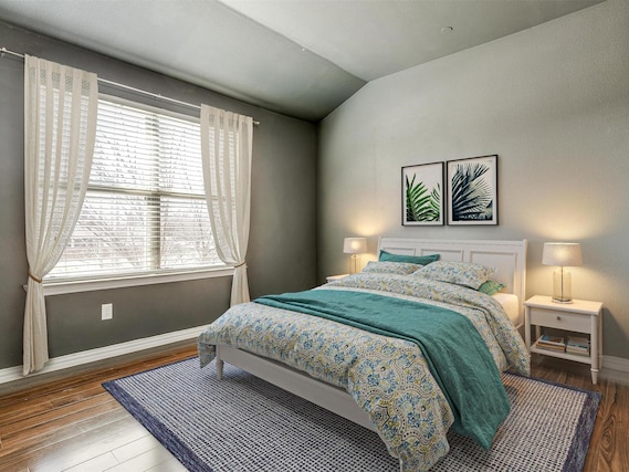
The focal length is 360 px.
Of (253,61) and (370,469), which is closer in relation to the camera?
(370,469)

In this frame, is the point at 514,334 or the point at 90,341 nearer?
the point at 514,334

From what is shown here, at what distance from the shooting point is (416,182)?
13.1 feet

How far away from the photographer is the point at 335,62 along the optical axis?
387cm

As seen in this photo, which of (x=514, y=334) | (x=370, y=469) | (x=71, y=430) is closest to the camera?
(x=370, y=469)

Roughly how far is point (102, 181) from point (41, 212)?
1.74 feet

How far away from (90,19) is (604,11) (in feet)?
12.9

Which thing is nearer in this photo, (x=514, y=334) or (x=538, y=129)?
(x=514, y=334)

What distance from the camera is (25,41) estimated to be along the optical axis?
2.66 meters

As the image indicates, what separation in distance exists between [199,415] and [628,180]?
351 centimetres

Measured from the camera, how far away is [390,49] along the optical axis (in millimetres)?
3596

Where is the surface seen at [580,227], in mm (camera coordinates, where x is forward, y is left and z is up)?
(3029, -2190, 73)

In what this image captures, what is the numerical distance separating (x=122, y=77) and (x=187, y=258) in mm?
1744

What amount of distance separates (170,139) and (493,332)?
3.26 m

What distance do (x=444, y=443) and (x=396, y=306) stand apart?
0.99m

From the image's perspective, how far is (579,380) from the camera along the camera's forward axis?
110 inches

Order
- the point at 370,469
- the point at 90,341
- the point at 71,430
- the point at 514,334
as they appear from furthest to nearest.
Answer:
1. the point at 90,341
2. the point at 514,334
3. the point at 71,430
4. the point at 370,469

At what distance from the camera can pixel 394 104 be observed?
418 cm

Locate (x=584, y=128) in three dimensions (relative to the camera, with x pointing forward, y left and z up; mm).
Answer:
(2987, -2187, 870)

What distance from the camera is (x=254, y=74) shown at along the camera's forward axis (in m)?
3.71

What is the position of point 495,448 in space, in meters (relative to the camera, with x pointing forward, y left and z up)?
(1.91, -0.94, -1.11)

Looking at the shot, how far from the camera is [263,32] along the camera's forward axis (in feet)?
10.6

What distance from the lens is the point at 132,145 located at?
326cm
